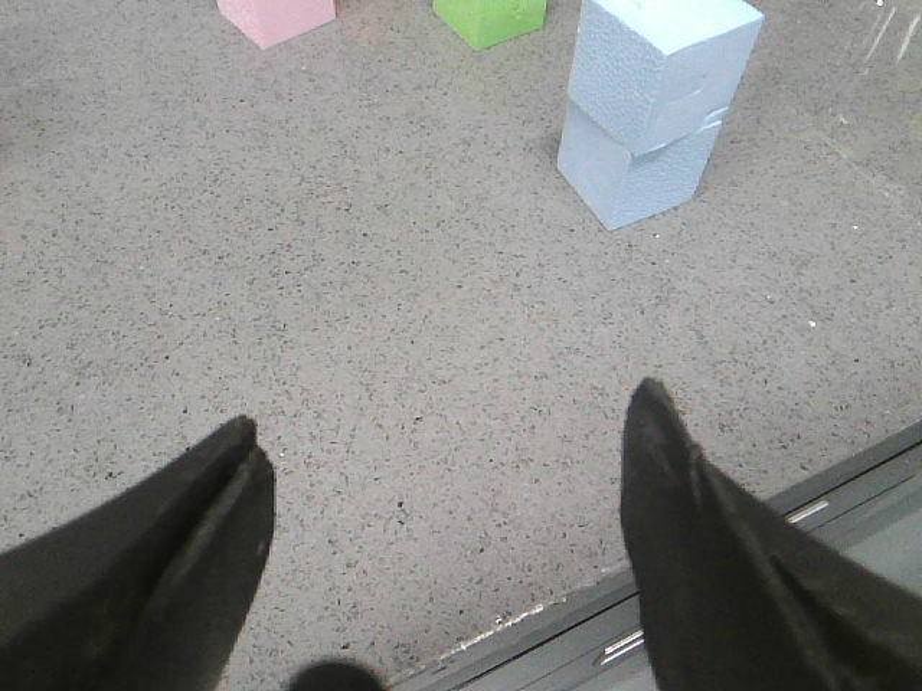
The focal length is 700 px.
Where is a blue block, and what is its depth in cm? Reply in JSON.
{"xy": [657, 64], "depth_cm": 31.7}
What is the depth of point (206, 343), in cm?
35.6
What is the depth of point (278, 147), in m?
0.443
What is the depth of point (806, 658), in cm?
6.8
